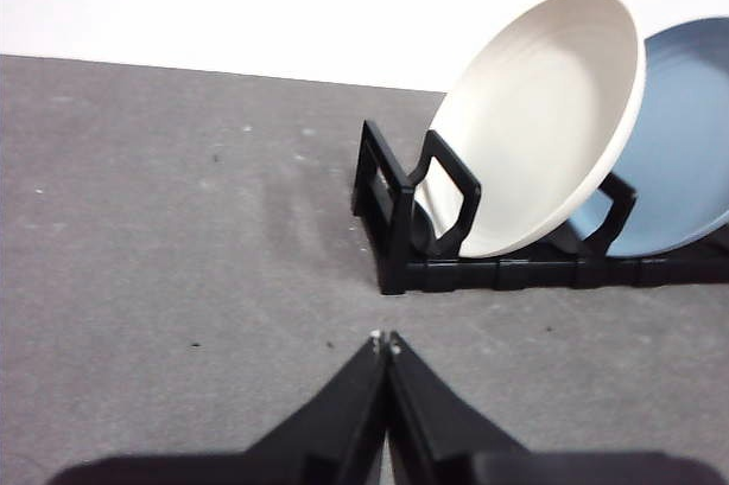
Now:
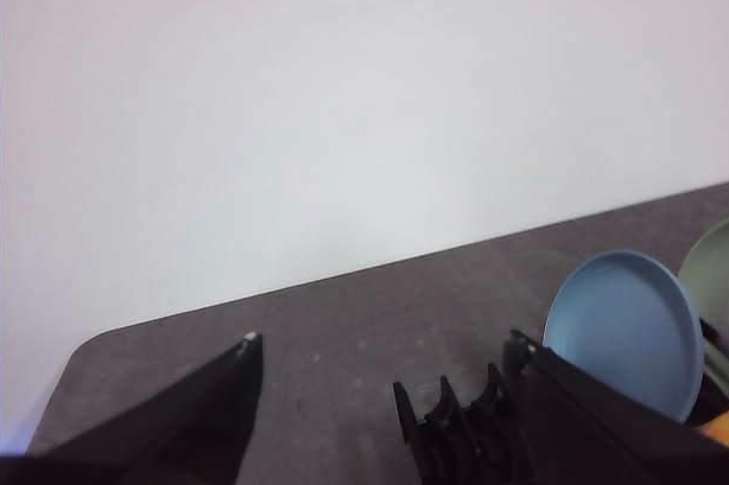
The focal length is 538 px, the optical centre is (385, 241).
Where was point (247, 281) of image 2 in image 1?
[168, 45]
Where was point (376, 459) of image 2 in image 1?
[315, 220]
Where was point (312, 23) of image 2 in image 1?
out of view
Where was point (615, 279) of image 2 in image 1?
[666, 67]
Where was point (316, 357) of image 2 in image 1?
[246, 126]
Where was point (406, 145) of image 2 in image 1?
out of view
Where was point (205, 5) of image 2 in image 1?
out of view
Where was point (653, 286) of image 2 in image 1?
[724, 64]
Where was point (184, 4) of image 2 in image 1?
out of view
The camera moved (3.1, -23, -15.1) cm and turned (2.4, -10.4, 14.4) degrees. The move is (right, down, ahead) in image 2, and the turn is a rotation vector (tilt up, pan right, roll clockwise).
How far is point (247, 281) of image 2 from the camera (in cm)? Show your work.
In image 1: (168, 45)
Lens distortion: small
Corrected for the turn = (168, 45) rotated by (-2.4, 10.4, -14.4) degrees = (240, 125)
Shift in y = 125 - 281 = -156 px
Pixels from centre = 125 - 241 = -116 px
Depth = (focal length × move down - pixels from centre × move ahead) / shift = (538 × (-23) - (-116) × (-15.1)) / (-156) = (-12374 - 1751.6) / (-156) = -14125.6 / (-156) = 90.5 cm
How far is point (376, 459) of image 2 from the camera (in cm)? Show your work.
In image 1: (315, 220)
Lens distortion: small
Corrected for the turn = (315, 220) rotated by (-2.4, 10.4, -14.4) degrees = (412, 248)
Shift in y = 248 - 459 = -211 px
Pixels from centre = 248 - 241 = 7 px
Depth = (focal length × move down - pixels from centre × move ahead) / shift = (538 × (-23) - 7 × (-15.1)) / (-211) = (-12374 - (-105.7)) / (-211) = -12268.3 / (-211) = 58.1 cm
